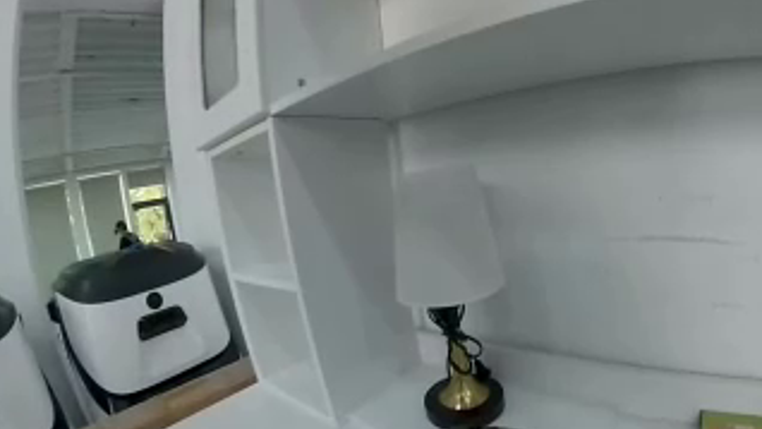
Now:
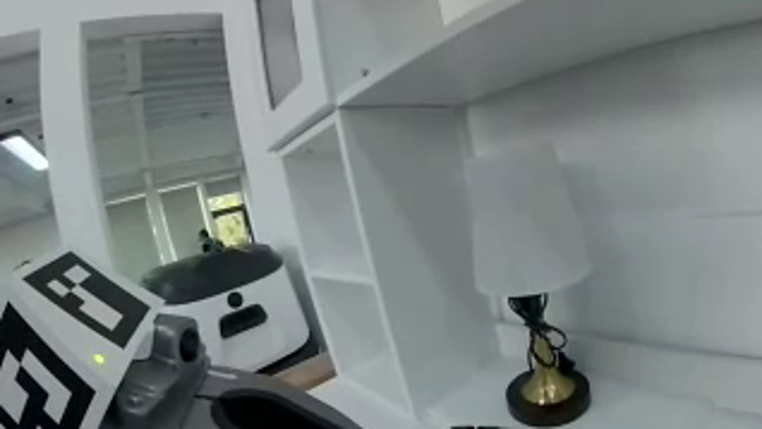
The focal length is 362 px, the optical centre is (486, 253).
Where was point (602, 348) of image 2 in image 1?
[516, 358]
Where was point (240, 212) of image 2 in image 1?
[162, 206]
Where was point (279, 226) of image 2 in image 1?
[203, 226]
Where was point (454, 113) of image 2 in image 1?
[385, 126]
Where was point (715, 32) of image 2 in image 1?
[632, 73]
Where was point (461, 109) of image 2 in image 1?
[393, 123]
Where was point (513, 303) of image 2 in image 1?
[432, 313]
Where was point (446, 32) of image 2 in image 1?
[384, 55]
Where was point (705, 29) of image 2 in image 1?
[623, 70]
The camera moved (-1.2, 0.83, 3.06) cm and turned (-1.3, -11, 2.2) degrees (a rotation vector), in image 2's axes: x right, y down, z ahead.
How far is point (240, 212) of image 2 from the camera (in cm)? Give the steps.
Same point in image 1: (162, 206)
Lens distortion: too large to triangulate
Estimated depth ~ 395.5 cm
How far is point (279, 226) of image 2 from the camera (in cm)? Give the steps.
Same point in image 1: (203, 226)
Lens distortion: too large to triangulate
Estimated depth ~ 144.5 cm
